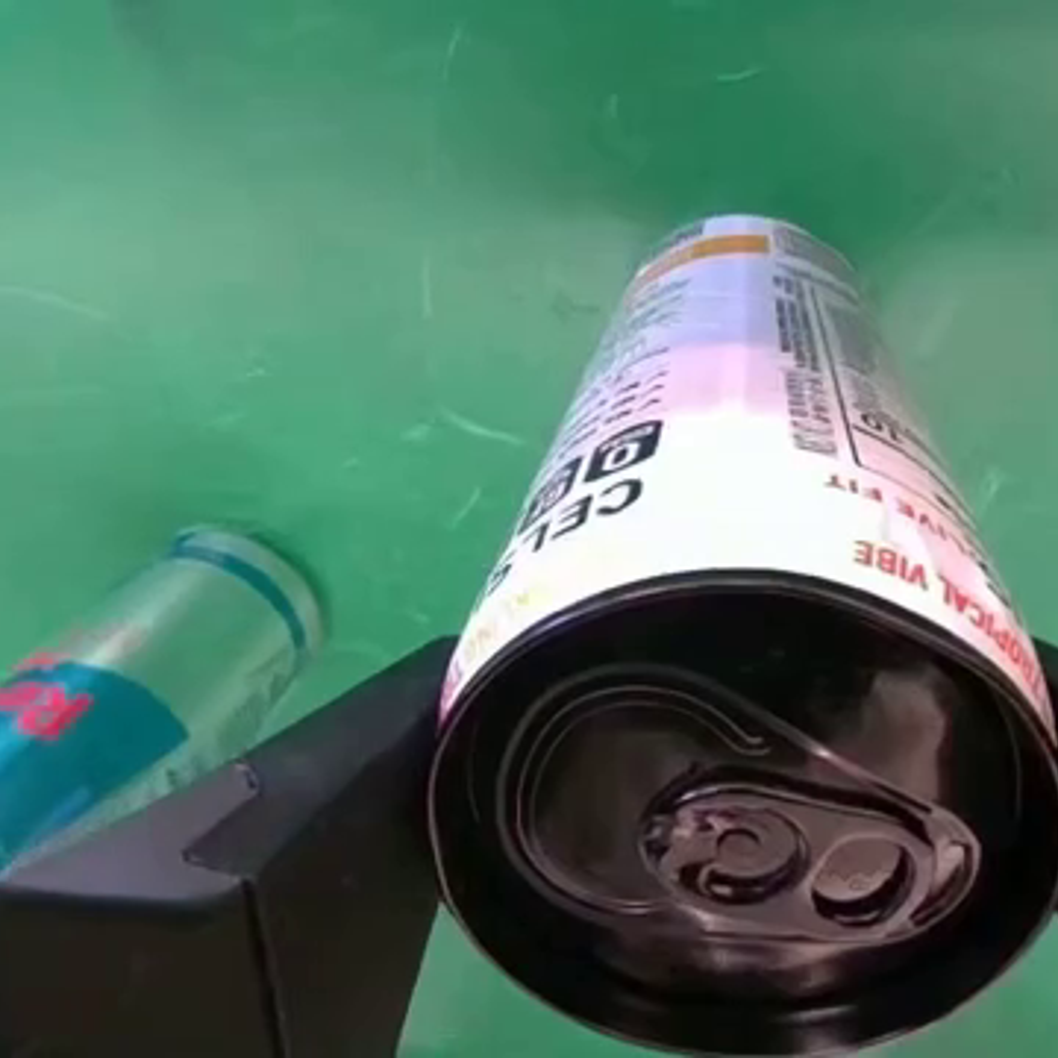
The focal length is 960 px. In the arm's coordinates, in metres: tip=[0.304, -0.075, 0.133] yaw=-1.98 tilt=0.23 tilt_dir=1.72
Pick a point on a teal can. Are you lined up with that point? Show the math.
Teal can: pixel (57, 721)
Spot straight below the gripper: (758, 692)
Offset right in the image ~ -0.147 m
Offset up in the image ~ -0.059 m
Image right, in the arm's axes = (cos(yaw), sin(yaw)) = (cos(-1.98), sin(-1.98)) = (-0.398, -0.917)
Image up, in the arm's axes = (-sin(yaw), cos(yaw)) = (0.917, -0.398)
Move = offset right * image right + offset up * image up = -0.147 * (-0.398, -0.917) + (-0.059) * (0.917, -0.398) = (0.004, 0.158) m
Target = tip + move = (0.304, -0.075) + (0.004, 0.158) = (0.308, 0.083) m
Length of the move = sqrt(0.004**2 + 0.158**2) = 0.158 m
Lined up (within 0.02 m)? 0.158 >= 0.02, so no
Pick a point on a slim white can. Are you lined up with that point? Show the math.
Slim white can: pixel (745, 621)
Spot straight below the gripper: (758, 692)
Offset right in the image ~ 0.000 m
Offset up in the image ~ 0.025 m
Image right, in the arm's axes = (cos(yaw), sin(yaw)) = (cos(-1.98), sin(-1.98)) = (-0.398, -0.917)
Image up, in the arm's axes = (-sin(yaw), cos(yaw)) = (0.917, -0.398)
Move = offset right * image right + offset up * image up = 0.000 * (-0.398, -0.917) + 0.025 * (0.917, -0.398) = (0.023, -0.010) m
Target = tip + move = (0.304, -0.075) + (0.023, -0.010) = (0.327, -0.085) m
Length of the move = sqrt(0.023**2 + (-0.010)**2) = 0.025 m
Lined up (within 0.02 m)? 0.025 >= 0.02, so no
